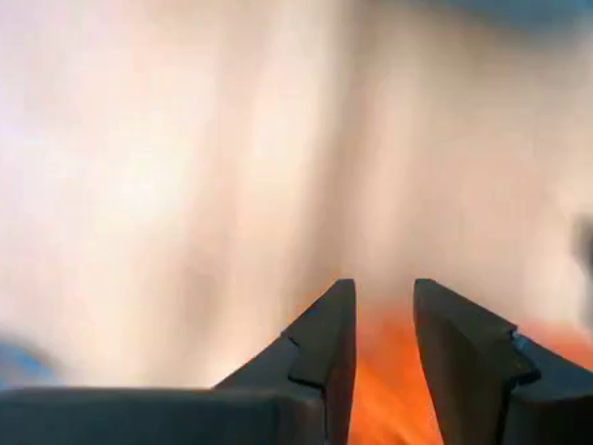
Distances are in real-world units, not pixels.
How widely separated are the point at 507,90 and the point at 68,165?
0.729ft

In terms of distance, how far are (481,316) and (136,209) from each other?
164mm

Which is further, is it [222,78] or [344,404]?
[222,78]

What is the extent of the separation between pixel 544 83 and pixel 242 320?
8.26 inches

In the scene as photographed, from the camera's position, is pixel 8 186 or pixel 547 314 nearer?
pixel 8 186

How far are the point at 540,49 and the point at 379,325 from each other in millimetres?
179

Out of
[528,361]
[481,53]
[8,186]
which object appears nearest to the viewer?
[528,361]

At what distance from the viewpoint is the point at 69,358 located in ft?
0.655

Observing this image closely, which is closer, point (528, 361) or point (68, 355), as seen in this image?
point (528, 361)

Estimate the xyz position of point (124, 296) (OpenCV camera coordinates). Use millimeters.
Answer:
(-77, 34, 202)

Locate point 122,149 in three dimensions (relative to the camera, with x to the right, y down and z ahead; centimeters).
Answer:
(-7.6, -3.2, 19.9)

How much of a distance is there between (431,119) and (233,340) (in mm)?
150

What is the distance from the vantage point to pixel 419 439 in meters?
0.206

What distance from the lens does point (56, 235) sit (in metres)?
0.197

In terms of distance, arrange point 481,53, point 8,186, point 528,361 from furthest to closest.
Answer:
point 481,53 > point 8,186 > point 528,361

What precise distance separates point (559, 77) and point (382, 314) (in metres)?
0.169

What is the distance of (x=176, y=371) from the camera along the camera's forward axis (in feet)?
0.677

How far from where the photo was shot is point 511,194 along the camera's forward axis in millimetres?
229

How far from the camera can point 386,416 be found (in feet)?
0.669

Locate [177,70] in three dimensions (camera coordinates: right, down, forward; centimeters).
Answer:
(-5.3, -6.9, 20.2)

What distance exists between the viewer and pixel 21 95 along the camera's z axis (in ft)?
0.634

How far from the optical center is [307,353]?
0.068 meters

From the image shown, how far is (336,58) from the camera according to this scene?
21.2 cm
